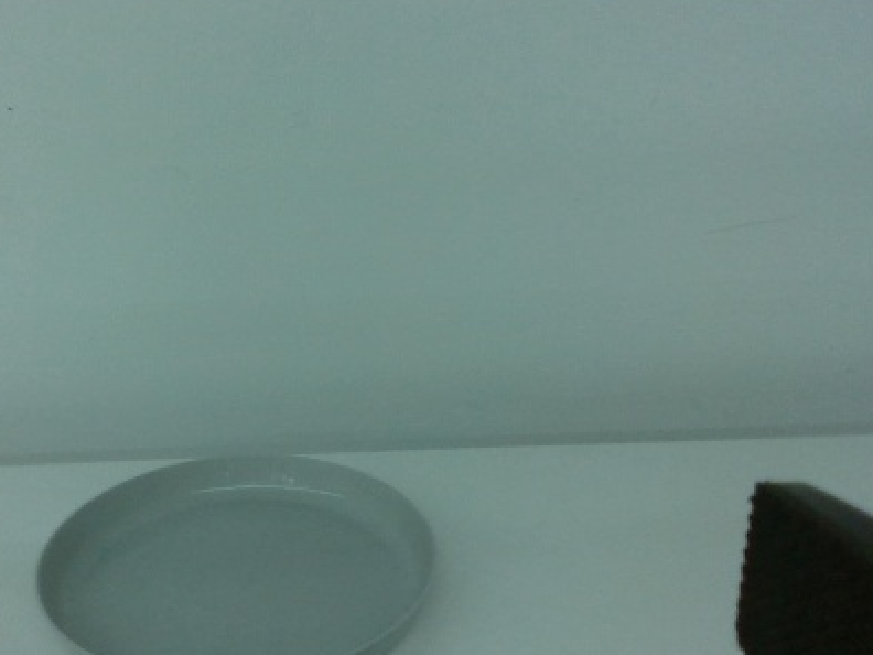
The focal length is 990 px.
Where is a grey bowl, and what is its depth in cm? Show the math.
Pixel: (236, 576)
Edge pixels: (38, 581), (430, 581)
Apparent span = 430 − 38 = 392 px
True span ≈ 19.0 cm
Depth = focal length × true span ÷ apparent span = 990 × 19.0 ÷ 392 = 48.0 cm
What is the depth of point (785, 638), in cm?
10.9
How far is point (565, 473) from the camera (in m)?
0.601
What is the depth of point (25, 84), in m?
0.603
